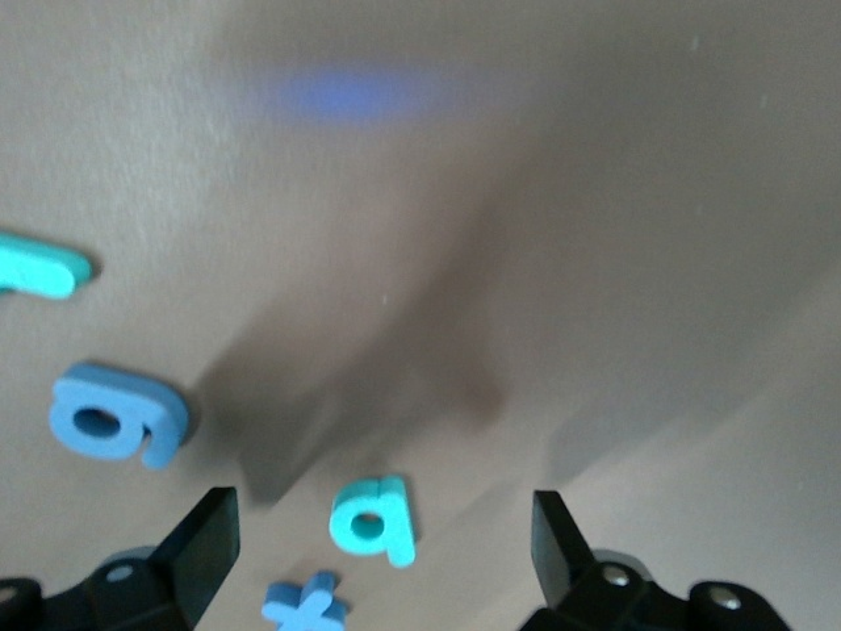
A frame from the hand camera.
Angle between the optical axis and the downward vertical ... 24 degrees
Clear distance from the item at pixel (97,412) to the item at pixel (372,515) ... 2 in
